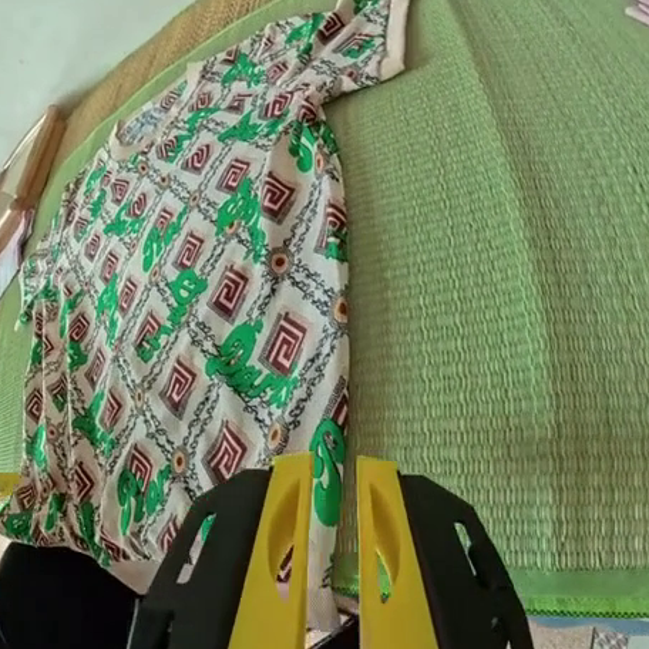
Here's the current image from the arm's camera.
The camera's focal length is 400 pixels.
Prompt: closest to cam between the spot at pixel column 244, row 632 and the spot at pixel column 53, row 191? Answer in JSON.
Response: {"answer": "spot at pixel column 244, row 632"}

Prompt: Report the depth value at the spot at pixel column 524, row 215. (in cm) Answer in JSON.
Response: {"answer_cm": 24.6}

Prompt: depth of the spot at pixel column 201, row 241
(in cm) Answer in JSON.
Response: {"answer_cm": 39.9}

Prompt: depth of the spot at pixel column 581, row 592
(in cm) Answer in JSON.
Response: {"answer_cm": 14.7}

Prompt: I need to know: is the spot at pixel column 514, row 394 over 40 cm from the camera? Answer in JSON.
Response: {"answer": false}

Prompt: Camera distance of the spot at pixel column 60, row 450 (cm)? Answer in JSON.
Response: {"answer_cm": 43.4}

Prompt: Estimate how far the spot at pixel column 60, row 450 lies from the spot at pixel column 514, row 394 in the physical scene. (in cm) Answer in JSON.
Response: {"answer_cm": 51.4}

